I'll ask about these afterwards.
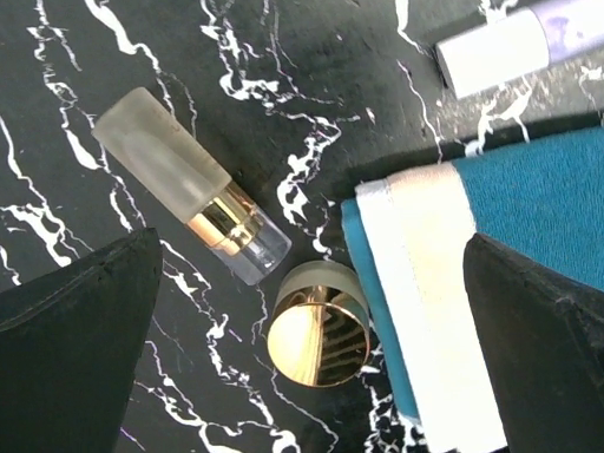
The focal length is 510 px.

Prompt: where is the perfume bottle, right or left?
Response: left

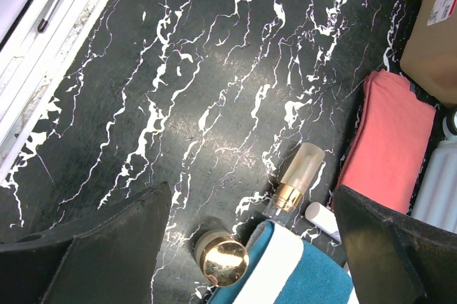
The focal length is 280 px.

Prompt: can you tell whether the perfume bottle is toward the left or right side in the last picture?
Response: right

